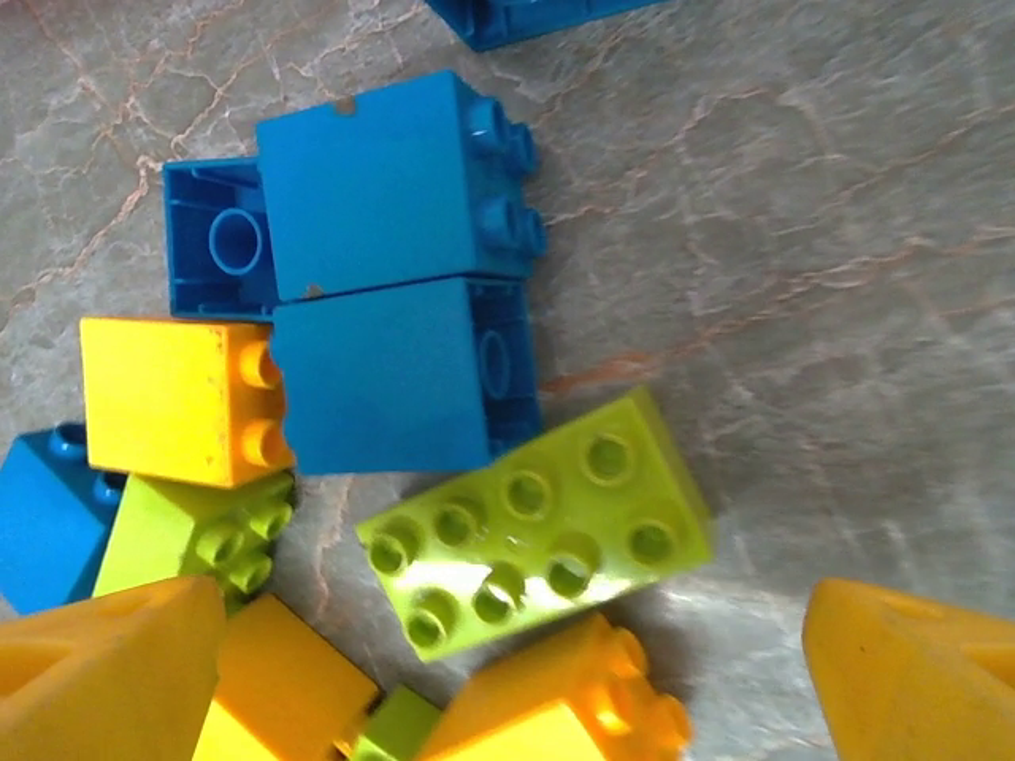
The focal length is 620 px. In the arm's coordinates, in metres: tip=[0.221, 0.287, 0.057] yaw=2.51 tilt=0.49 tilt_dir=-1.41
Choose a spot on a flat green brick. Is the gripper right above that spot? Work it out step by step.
Flat green brick: at (532, 514)
Going straight down, the gripper lands at: (554, 559)
Gap right in the image ~ -0.004 m
Gap up in the image ~ 0.009 m
Image right, in the arm's axes = (cos(yaw), sin(yaw)) = (cos(2.51), sin(2.51)) = (-0.807, 0.590)
Image up, in the arm's axes = (-sin(yaw), cos(yaw)) = (-0.590, -0.807)
Move = gap right * image right + gap up * image up = -0.004 * (-0.807, 0.590) + 0.009 * (-0.590, -0.807) = (-0.002, -0.010) m
Target = tip + move = (0.221, 0.287) + (-0.002, -0.010) = (0.219, 0.277) m
Length of the move = sqrt((-0.002)**2 + (-0.010)**2) = 0.010 m
Lined up (within 0.02 m)? 0.010 < 0.02, so yes
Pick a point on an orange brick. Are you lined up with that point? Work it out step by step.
Orange brick: at (538, 714)
Going straight down, the gripper lands at: (554, 559)
Gap right in the image ~ 0.001 m
Gap up in the image ~ -0.023 m
Image right, in the arm's axes = (cos(yaw), sin(yaw)) = (cos(2.51), sin(2.51)) = (-0.807, 0.590)
Image up, in the arm's axes = (-sin(yaw), cos(yaw)) = (-0.590, -0.807)
Move = gap right * image right + gap up * image up = 0.001 * (-0.807, 0.590) + (-0.023) * (-0.590, -0.807) = (0.013, 0.019) m
Target = tip + move = (0.221, 0.287) + (0.013, 0.019) = (0.234, 0.306) m
Length of the move = sqrt(0.013**2 + 0.019**2) = 0.023 m
Lined up (within 0.02 m)? 0.023 >= 0.02, so no
